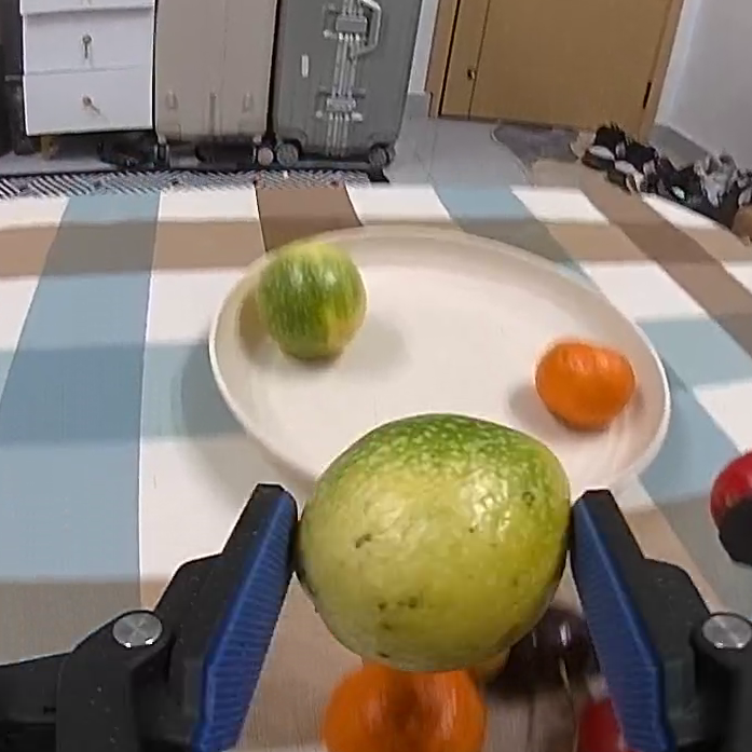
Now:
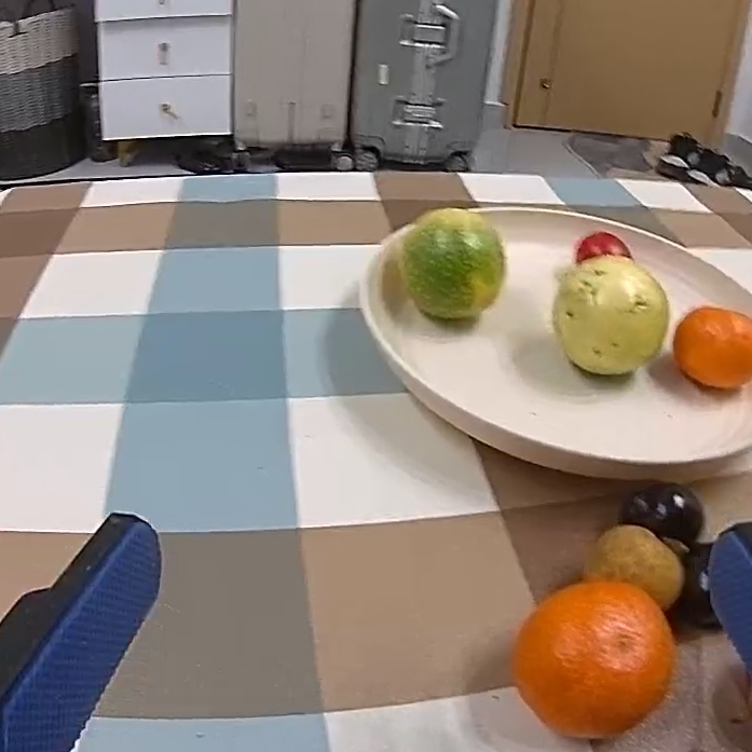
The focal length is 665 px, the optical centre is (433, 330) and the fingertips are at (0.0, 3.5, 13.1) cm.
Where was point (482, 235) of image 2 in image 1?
[337, 268]
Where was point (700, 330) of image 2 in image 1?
[562, 366]
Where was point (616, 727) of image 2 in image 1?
out of view
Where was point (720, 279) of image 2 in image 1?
[598, 305]
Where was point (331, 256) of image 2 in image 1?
[202, 283]
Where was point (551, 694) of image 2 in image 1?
out of view
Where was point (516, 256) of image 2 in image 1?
[381, 283]
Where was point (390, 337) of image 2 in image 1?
[235, 380]
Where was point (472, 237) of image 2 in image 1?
[326, 271]
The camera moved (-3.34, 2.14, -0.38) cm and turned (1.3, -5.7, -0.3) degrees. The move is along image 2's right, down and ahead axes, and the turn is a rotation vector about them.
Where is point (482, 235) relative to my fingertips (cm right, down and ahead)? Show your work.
Same point in image 1: (337, 268)
Lens distortion: small
Without the rotation = (337, 268) rotated by (-1.3, 5.7, 0.3) degrees = (404, 283)
Shift in x = 404 - 482 = -78 px
Pixels from centre = 404 - 433 = -29 px
Depth = (focal length · move right - pixels from centre · move ahead) / shift = (665 · (-3.34) - (-29) · (-0.38)) / (-78) = (-2221.1 - 11.02) / (-78) = -2232.12 / (-78) = 28.6 cm
Right of the camera = (x - centre x) · depth / focal length = (482 - 433) · 28.6 / 665 = 2.1 cm
Down from the camera = (y - centre y) · depth / focal length = (235 - 330) · 28.6 / 665 = -4.1 cm
Offset = (right, down, depth) - fingertips = (2.1, -4.1, 28.6) - (0.0, 3.5, 13.1) = (2.1, -7.6, 15.5) cm
If I closed now, would that point be between the fingertips? no
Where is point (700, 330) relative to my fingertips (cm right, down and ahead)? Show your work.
Same point in image 1: (562, 366)
Lens distortion: too large to triangulate
Depth by eye ≈ 26.2 cm
Right of the camera ≈ 11.2 cm
Down from the camera ≈ 0.0 cm
Offset = (right, down, depth) - fingertips = (11.2, 0.0, 26.2) - (0.0, 3.5, 13.1) = (11.2, -3.5, 13.1) cm
If I closed now, would that point be between the fingertips? no
